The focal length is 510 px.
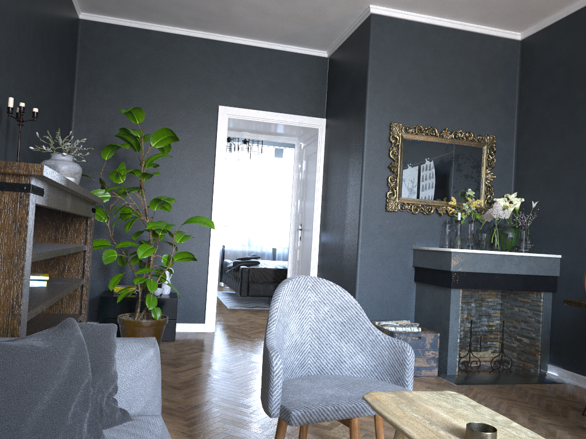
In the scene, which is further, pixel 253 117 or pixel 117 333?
pixel 253 117

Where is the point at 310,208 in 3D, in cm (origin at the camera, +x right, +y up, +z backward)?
(20, 22, -585)

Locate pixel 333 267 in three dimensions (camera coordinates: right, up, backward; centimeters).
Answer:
(39, -38, -485)

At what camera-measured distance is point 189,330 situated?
16.5 ft

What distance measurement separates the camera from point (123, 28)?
492 centimetres

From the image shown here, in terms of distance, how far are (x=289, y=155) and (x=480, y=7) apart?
6000mm

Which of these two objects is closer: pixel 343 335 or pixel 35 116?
pixel 343 335

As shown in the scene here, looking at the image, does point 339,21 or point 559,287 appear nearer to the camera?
point 559,287

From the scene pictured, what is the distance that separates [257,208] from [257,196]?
0.22 m

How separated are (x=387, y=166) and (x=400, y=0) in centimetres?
136

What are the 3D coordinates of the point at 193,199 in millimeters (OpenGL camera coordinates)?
(-997, 278, -5067)

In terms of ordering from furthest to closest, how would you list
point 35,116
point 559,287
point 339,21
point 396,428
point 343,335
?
point 339,21 → point 559,287 → point 35,116 → point 343,335 → point 396,428

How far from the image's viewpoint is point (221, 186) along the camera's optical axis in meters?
5.10

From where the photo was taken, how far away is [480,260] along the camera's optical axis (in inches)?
154

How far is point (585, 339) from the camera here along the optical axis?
380 centimetres

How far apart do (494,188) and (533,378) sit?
168 centimetres

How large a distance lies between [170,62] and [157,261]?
6.49ft

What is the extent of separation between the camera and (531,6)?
4173 millimetres

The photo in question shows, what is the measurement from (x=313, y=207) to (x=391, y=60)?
1925 mm

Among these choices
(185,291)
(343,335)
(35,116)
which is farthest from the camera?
(185,291)

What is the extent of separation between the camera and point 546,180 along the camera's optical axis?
429cm

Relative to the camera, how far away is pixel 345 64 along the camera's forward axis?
4.91 m

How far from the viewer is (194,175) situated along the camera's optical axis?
200 inches
